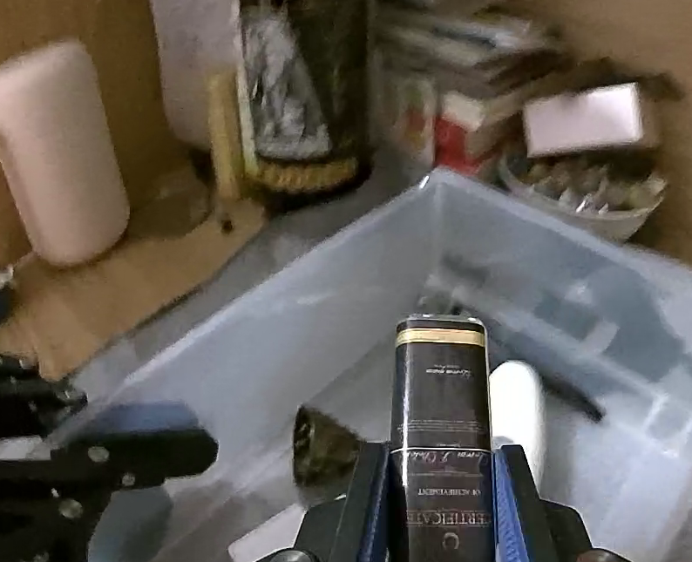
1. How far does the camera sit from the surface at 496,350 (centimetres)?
25.9
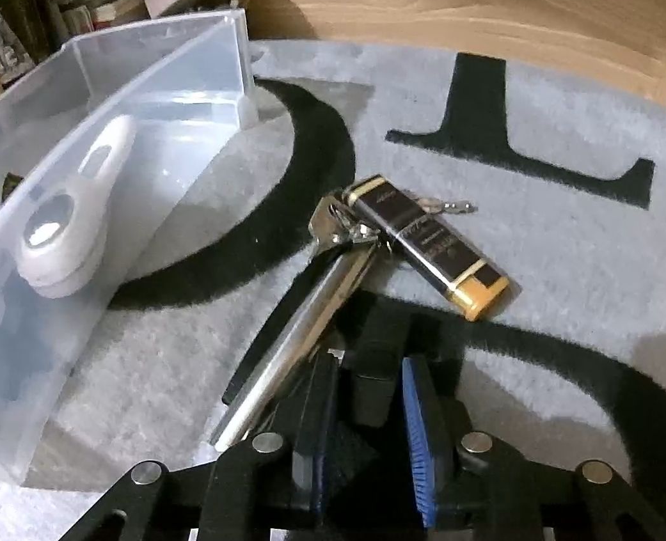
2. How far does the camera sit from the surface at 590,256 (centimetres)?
15.7
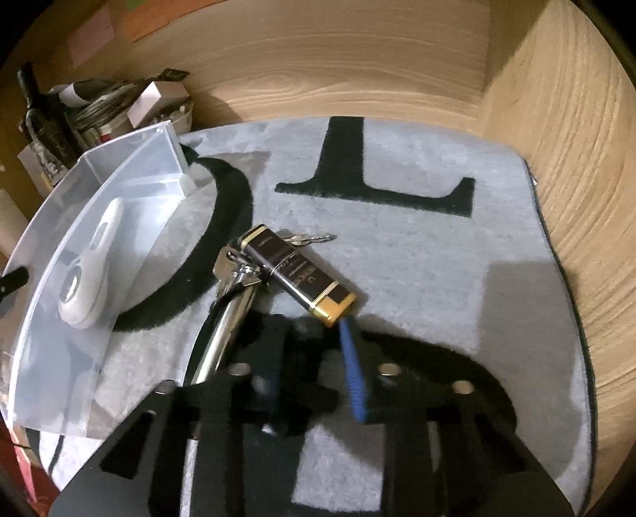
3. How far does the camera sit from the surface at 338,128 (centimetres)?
24.5
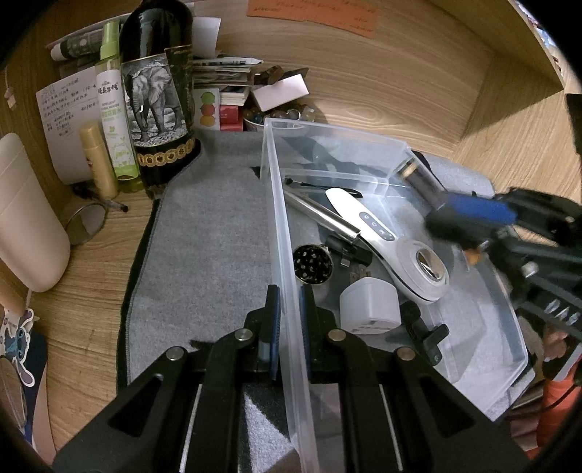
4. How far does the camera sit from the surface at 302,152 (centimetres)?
21.9
